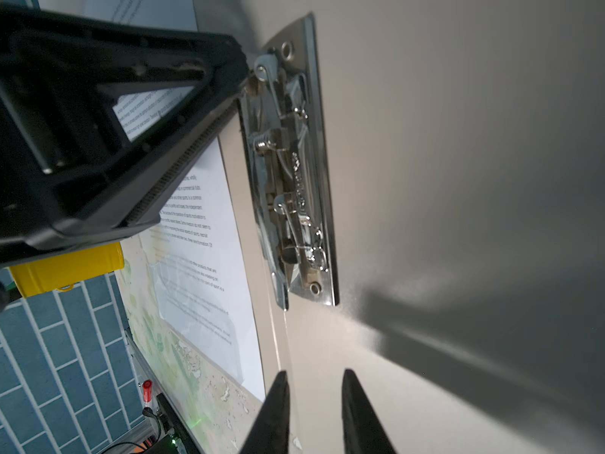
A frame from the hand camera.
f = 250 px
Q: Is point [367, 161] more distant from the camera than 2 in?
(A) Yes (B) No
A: (A)
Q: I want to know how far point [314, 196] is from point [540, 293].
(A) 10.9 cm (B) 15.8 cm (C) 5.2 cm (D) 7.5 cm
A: (D)
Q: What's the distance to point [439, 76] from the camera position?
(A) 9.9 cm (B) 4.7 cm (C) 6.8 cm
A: (C)
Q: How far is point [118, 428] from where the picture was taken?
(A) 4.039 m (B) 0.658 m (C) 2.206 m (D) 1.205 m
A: (B)
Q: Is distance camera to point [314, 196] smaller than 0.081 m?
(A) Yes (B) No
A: (B)
